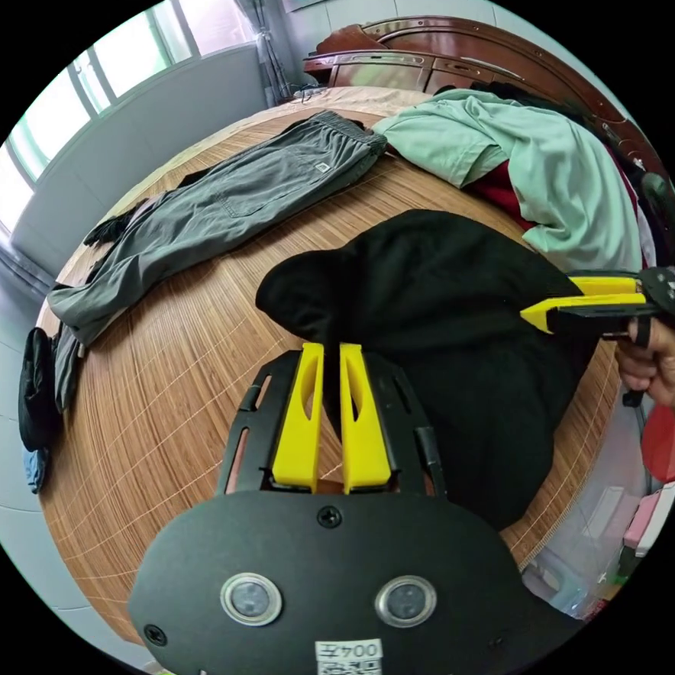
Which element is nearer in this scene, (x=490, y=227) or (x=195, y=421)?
(x=195, y=421)

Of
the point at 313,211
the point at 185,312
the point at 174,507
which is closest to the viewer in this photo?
the point at 174,507

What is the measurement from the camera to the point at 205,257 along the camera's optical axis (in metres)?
0.28

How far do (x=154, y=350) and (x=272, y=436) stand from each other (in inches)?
11.75

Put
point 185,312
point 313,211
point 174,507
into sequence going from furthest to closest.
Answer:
point 313,211 > point 185,312 > point 174,507

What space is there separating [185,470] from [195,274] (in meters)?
0.28

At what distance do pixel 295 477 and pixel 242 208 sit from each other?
0.40 m

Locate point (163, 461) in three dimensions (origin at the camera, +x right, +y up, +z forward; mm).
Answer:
(-213, -149, 182)

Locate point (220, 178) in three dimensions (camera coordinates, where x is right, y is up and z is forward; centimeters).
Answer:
(-24.8, 35.0, 35.3)

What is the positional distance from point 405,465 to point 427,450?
1.2 cm

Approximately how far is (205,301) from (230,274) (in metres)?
0.05

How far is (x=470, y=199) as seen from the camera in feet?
1.00

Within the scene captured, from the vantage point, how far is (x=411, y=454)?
2.58 inches

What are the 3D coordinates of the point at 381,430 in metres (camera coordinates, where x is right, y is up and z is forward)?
(0.017, -0.035, 0.076)

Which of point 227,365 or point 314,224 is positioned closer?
point 227,365

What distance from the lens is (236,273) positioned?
275 mm

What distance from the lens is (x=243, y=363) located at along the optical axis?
0.738ft

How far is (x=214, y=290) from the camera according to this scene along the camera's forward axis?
0.27m

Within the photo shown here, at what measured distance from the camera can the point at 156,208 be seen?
1.067 ft

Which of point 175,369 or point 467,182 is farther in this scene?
point 467,182

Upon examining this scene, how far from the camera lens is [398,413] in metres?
0.08

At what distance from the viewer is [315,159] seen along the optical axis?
0.35 metres

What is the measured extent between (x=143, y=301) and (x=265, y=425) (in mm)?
390
